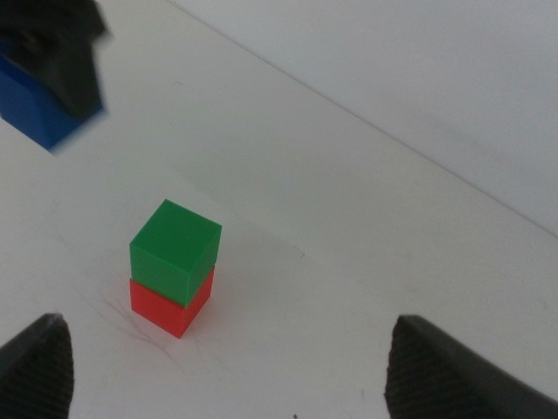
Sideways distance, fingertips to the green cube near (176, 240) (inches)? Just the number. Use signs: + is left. 1.2
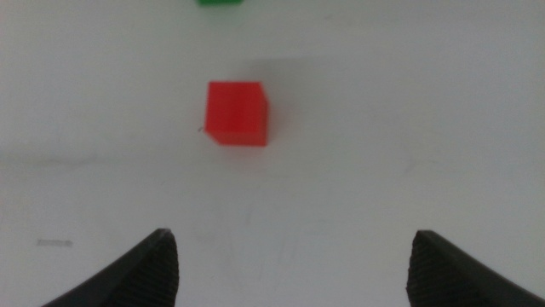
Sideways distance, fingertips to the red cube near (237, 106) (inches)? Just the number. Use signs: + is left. 1.5
